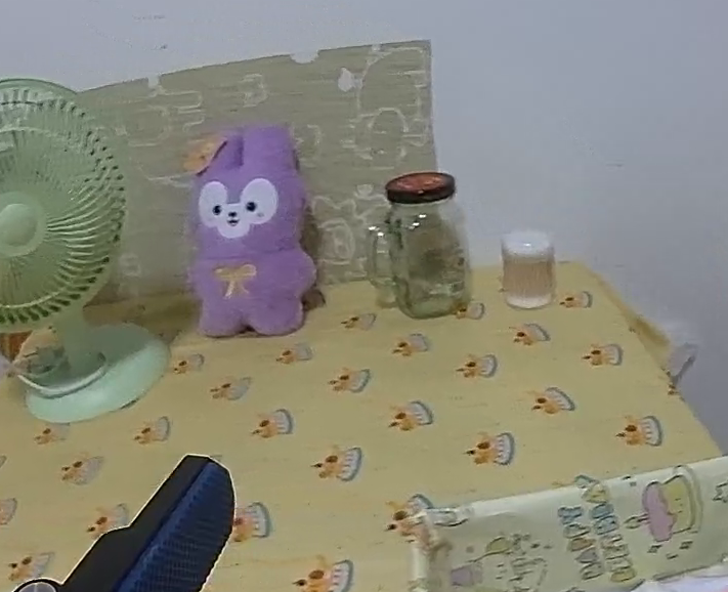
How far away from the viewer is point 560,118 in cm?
68.6

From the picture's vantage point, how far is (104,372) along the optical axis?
60.7 centimetres

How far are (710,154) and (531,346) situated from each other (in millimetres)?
372

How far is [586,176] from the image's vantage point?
71.3cm

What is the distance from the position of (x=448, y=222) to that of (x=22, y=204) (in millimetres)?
403

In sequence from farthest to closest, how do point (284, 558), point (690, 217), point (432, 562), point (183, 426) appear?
1. point (690, 217)
2. point (183, 426)
3. point (284, 558)
4. point (432, 562)

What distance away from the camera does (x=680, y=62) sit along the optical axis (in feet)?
2.126

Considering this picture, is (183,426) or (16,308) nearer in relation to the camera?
(16,308)

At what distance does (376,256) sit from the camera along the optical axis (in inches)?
30.09

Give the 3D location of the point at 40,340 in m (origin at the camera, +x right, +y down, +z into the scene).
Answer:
(-0.420, 0.057, 0.736)

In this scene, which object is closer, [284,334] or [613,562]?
[613,562]

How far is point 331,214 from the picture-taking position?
0.741 metres

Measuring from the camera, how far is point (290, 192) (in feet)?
2.170

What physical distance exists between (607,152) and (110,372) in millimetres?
609

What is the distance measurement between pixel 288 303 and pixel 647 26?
1.696 ft

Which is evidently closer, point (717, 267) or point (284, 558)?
point (284, 558)

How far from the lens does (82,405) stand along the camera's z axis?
0.576 meters

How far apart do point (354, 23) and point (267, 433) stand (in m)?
0.435

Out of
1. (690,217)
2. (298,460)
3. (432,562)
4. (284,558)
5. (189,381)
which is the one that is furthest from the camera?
(690,217)

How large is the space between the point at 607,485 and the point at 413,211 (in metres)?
0.396

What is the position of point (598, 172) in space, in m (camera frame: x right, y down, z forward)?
(0.278, -0.150, 0.711)

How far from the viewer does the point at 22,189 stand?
0.449m

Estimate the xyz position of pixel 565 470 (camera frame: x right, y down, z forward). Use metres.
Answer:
(0.141, 0.126, 0.423)
